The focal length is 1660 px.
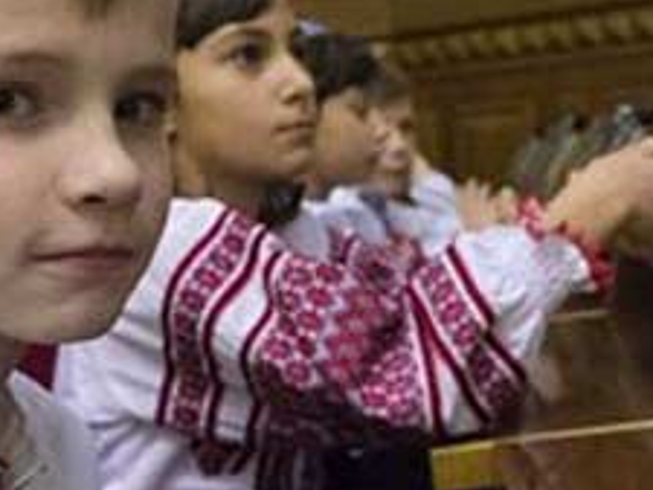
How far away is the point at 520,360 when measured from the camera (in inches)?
50.7

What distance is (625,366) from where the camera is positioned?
56.7 inches

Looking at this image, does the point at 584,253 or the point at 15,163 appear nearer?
the point at 15,163

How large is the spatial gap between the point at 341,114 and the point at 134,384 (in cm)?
135

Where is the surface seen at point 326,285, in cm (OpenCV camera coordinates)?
(0, 3, 131)

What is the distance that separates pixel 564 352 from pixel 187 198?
39 cm

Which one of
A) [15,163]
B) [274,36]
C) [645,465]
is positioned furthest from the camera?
[274,36]

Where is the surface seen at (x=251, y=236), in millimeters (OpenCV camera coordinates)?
(-59, -7, 1351)

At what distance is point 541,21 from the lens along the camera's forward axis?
389 cm

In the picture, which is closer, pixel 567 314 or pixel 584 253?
pixel 584 253

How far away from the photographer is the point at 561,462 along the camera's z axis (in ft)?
3.40

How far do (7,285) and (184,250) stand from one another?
0.60m

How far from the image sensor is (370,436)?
134cm

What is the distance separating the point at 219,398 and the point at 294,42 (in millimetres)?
527

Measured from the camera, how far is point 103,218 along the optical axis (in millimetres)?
738

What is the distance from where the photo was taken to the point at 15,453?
3.03 ft

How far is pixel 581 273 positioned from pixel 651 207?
0.30ft

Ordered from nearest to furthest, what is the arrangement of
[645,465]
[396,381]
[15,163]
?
1. [15,163]
2. [645,465]
3. [396,381]

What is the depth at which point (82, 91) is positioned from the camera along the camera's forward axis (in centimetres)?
74

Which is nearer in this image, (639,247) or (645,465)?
(645,465)

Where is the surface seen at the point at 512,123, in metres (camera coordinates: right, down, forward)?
(0.45, -0.30, 4.04)

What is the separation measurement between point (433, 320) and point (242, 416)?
21 centimetres

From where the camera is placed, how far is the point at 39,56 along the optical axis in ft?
2.40
